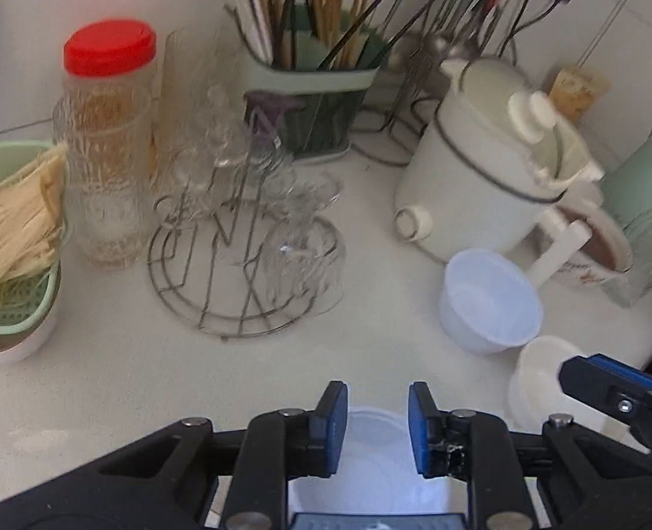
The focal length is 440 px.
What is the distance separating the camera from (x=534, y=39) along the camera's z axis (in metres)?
0.694

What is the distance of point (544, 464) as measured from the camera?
0.274 feet

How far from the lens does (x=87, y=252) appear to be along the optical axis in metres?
0.360

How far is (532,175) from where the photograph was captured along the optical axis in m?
0.380

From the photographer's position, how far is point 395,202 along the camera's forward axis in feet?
1.743

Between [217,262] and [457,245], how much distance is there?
25.6 cm

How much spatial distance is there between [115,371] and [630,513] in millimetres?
355

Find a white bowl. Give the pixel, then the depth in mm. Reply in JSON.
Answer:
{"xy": [21, 343], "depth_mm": 253}

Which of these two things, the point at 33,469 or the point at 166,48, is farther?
the point at 166,48

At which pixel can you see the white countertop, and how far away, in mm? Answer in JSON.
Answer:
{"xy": [86, 392], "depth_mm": 305}

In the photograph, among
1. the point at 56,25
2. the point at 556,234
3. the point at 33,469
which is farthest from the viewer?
the point at 556,234

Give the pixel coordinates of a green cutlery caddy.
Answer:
(310, 95)

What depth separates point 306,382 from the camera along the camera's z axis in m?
0.366

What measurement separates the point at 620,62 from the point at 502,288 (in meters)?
0.726

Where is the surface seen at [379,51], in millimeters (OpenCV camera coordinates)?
(58, -257, 484)

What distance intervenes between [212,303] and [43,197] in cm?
19.4

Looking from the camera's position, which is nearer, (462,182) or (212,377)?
(212,377)

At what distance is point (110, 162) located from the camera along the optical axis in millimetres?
299

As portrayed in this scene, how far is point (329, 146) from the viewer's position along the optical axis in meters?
0.542

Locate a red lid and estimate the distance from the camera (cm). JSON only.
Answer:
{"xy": [110, 49], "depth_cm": 31.9}

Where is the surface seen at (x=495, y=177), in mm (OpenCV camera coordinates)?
(161, -86, 397)
